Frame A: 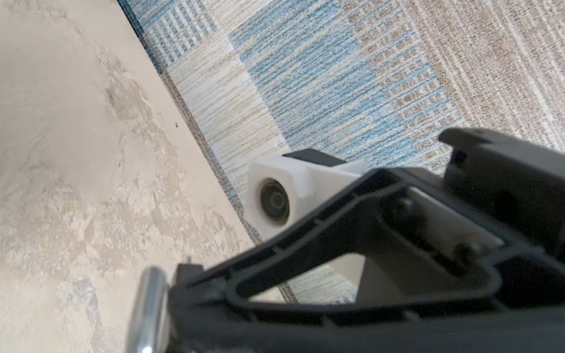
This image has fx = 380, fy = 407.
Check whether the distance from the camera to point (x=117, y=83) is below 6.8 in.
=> no
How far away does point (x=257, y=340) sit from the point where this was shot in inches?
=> 3.1 in
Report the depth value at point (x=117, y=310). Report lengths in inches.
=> 11.2 in
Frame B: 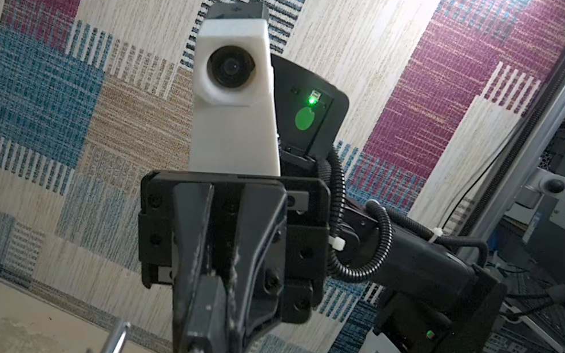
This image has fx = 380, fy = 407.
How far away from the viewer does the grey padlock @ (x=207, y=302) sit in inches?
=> 4.7 in
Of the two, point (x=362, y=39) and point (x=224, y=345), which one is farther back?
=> point (x=362, y=39)
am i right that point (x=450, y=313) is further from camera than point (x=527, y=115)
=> no
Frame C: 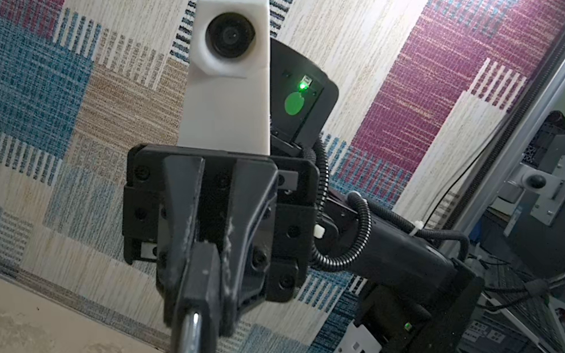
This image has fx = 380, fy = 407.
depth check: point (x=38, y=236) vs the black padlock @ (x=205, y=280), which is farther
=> point (x=38, y=236)
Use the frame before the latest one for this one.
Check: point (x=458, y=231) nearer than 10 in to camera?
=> no
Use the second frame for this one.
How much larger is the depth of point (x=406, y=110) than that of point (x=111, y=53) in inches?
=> 4.3 in
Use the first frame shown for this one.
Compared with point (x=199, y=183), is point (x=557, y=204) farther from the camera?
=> no
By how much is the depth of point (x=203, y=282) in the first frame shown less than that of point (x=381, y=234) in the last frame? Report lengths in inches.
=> 11.4 in
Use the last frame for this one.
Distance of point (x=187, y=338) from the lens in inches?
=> 3.7 in
